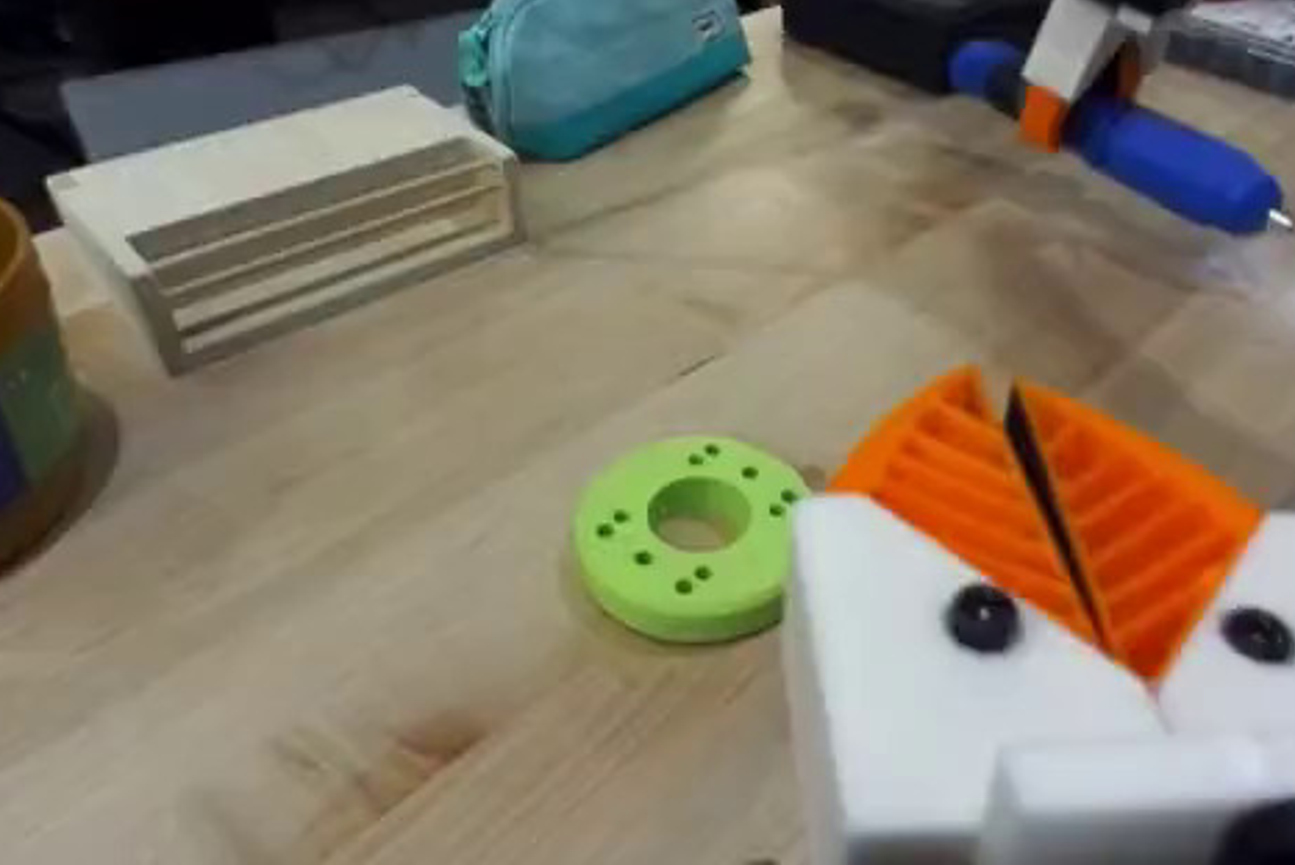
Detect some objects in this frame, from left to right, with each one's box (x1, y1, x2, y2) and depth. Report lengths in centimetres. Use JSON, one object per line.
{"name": "wooden box", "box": [47, 86, 522, 373], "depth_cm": 45.6}
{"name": "green ring", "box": [572, 437, 809, 642], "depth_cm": 33.8}

